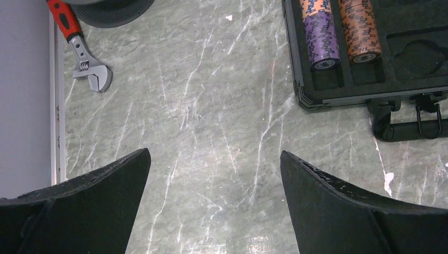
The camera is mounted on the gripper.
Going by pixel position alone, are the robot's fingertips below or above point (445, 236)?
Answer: above
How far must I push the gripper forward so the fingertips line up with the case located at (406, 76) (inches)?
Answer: 6.5 in
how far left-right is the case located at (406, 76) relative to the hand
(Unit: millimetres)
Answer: right: 249 mm
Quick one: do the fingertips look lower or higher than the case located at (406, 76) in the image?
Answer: lower
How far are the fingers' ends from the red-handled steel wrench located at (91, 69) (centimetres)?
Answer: 36.2 cm
